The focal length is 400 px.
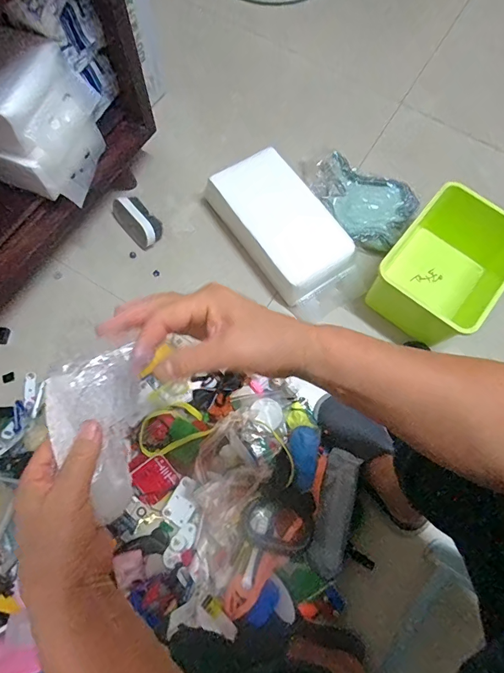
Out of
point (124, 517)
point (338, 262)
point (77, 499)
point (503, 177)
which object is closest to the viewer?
point (77, 499)

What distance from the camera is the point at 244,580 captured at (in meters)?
0.622

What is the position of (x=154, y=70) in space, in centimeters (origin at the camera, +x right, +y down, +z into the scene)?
(-22.9, -62.4, 93.0)

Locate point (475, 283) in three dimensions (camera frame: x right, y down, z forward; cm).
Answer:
(51.3, -12.1, 90.8)

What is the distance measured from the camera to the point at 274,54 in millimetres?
1145

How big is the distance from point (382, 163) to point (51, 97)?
35.62 inches

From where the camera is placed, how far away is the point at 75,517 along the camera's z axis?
0.268 metres

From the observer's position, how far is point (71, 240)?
2.841ft

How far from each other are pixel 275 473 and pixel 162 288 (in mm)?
431

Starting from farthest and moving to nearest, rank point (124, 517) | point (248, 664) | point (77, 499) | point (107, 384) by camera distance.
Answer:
point (124, 517)
point (248, 664)
point (107, 384)
point (77, 499)

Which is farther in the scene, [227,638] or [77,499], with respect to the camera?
[227,638]

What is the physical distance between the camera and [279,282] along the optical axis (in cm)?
80.6

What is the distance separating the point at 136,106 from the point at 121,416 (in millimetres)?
707

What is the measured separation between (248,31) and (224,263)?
2.598ft

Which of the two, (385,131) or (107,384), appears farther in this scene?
(385,131)

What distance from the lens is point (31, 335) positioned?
0.792 meters

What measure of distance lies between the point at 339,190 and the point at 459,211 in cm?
25.0

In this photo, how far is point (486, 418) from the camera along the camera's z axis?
0.271 meters

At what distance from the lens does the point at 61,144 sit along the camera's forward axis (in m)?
0.675

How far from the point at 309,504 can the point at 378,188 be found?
0.690 meters

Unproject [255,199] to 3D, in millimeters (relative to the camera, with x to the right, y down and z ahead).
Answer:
(7, -281, 814)

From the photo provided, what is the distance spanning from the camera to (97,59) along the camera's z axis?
0.722 m
